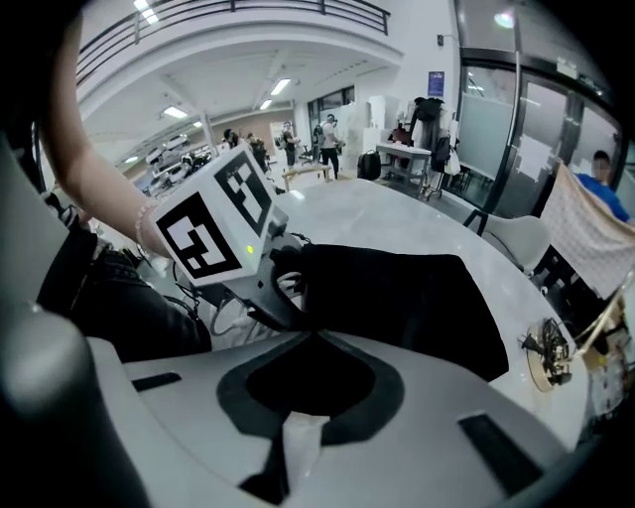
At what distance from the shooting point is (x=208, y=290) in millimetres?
106

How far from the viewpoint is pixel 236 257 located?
0.265ft

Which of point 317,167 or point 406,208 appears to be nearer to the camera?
point 406,208

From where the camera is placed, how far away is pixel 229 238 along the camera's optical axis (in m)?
0.075

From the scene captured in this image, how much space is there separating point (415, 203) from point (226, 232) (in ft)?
1.865

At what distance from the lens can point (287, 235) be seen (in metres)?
0.191

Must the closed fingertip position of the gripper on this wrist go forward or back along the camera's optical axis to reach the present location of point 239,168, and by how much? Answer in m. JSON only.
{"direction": "back", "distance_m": 0.022}

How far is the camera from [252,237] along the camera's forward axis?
0.091 metres

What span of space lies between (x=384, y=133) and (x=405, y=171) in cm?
107.7

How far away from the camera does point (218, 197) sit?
66 mm

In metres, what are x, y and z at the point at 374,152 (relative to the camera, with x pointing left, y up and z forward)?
(-0.806, 1.470, 1.760)

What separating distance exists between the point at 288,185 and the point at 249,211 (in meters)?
1.121

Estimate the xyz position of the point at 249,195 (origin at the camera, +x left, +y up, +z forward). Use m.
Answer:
(0.046, 0.042, 0.094)

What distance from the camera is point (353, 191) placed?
54.1 cm

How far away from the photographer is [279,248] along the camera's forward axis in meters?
0.168

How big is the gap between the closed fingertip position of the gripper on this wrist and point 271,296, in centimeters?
4.6

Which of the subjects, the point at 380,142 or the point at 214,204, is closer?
the point at 214,204

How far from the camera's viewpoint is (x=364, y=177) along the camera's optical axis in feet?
6.269

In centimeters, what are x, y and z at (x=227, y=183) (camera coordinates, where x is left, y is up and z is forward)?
(5.1, 4.3, 7.3)

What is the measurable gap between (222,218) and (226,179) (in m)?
0.026

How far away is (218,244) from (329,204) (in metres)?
0.439

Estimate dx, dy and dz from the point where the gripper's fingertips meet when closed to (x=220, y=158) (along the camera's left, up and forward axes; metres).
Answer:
(0.049, 0.111, -0.038)

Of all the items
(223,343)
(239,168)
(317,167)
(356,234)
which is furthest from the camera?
(317,167)

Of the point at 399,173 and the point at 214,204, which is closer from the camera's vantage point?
the point at 214,204

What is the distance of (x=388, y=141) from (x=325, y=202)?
287.0cm

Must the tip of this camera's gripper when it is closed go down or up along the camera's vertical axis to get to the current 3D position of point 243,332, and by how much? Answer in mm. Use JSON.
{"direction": "down", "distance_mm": 64}

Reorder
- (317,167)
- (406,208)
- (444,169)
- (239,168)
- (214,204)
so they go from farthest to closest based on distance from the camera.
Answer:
(444,169) > (317,167) > (406,208) > (239,168) > (214,204)
